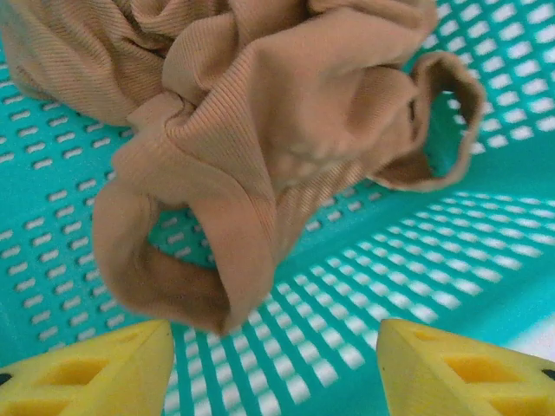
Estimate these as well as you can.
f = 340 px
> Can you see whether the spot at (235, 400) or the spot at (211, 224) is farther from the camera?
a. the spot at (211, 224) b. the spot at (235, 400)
a
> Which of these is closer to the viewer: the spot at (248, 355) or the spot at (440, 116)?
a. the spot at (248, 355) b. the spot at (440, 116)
a
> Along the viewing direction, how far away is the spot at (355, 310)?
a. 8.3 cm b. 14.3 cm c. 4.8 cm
b
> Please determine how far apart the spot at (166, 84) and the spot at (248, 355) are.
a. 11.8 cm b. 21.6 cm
a
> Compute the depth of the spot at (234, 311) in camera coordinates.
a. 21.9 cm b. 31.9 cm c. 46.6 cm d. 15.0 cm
d
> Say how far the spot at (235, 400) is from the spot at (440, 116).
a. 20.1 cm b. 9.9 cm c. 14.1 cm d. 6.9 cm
a
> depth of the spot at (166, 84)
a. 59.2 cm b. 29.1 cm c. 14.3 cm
c
